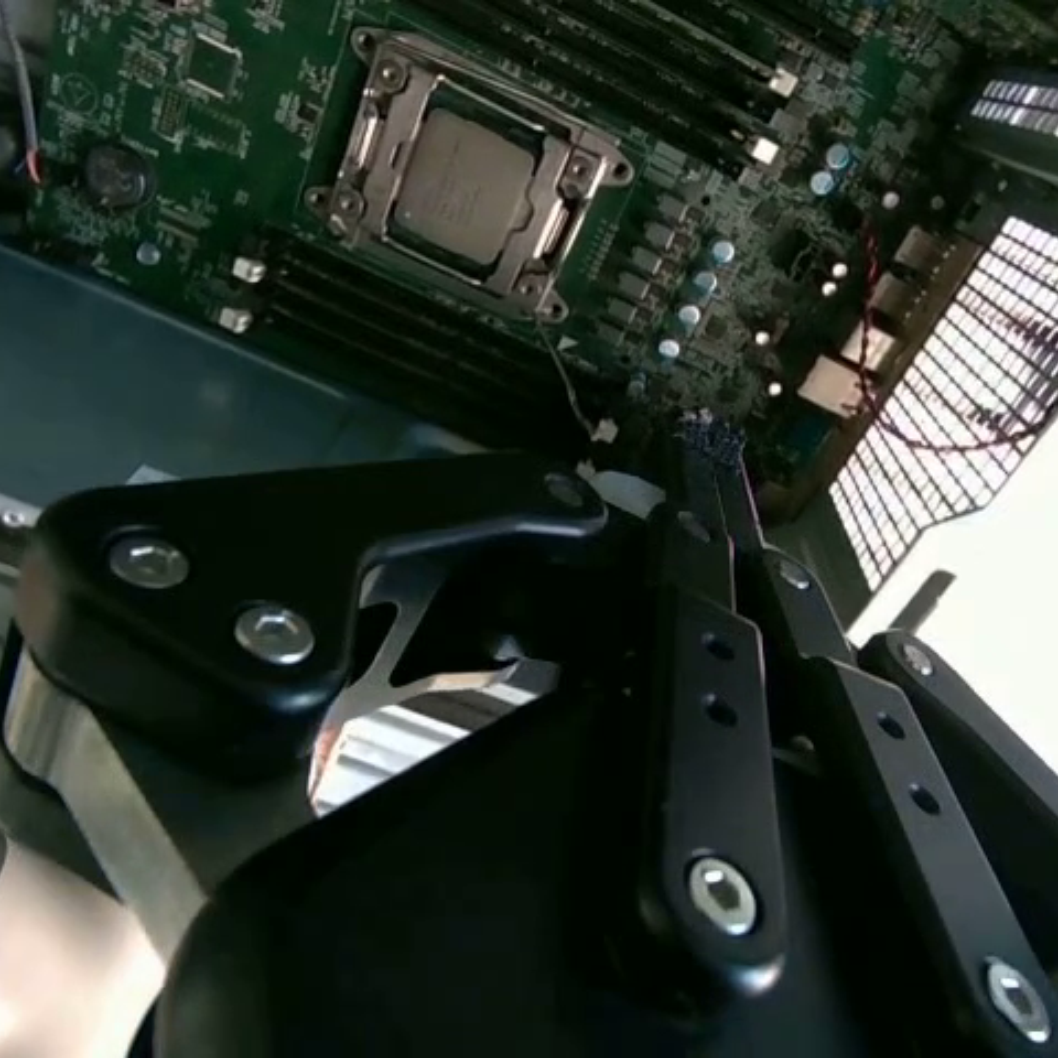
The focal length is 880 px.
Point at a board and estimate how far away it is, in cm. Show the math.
Position in the image: (236, 93)
Edges: (31, 218), (940, 218)
Size in pixels = 940 - 31 = 909 px
Real size ~ 33.0 cm
Distance from the camera = focal length * real size / size in pixels = 880 * 33.0 / 909 = 31.9 cm
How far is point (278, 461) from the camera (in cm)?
29.2
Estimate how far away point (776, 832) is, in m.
0.072
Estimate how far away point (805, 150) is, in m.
0.302
